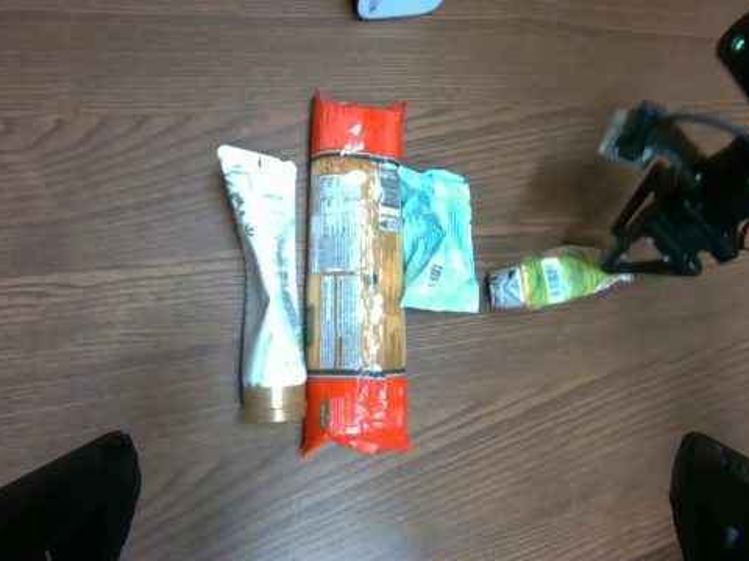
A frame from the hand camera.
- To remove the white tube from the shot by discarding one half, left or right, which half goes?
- Left
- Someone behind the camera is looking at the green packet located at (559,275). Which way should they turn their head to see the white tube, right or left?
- Left
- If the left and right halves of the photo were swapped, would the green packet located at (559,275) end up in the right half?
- No
